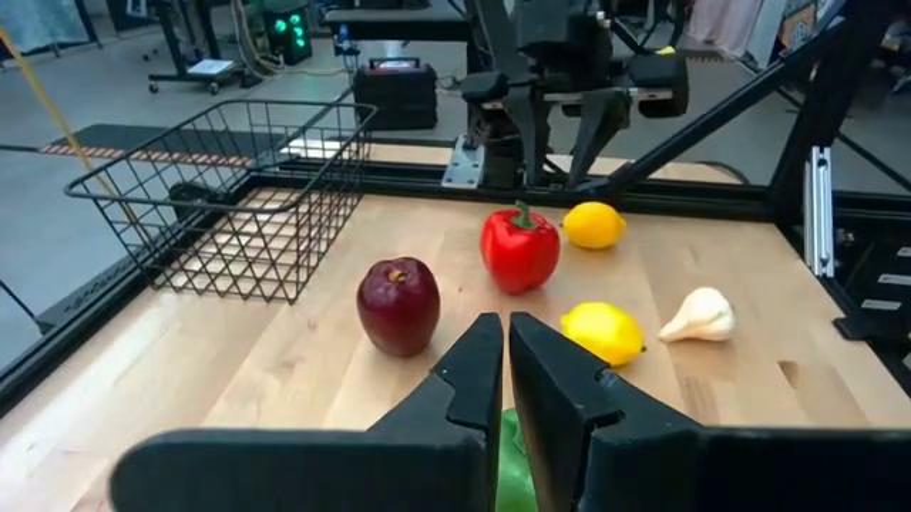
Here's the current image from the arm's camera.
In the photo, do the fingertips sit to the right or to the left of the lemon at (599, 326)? Left.
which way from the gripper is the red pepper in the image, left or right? Right.
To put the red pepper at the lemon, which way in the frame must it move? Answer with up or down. Down.
